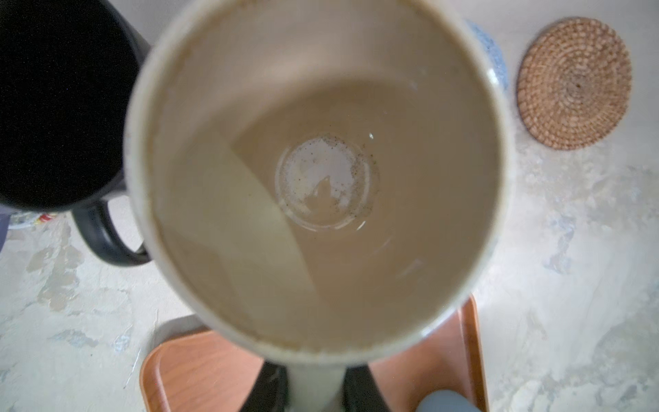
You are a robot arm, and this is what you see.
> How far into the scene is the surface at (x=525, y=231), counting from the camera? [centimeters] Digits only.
22.3
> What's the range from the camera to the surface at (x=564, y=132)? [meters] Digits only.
0.211
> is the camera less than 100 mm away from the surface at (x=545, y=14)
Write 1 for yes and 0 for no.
0
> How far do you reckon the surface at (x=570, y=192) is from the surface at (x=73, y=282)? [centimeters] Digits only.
46.9
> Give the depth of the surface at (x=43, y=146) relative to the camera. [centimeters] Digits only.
11.8
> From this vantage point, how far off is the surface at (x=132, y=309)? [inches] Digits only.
8.3
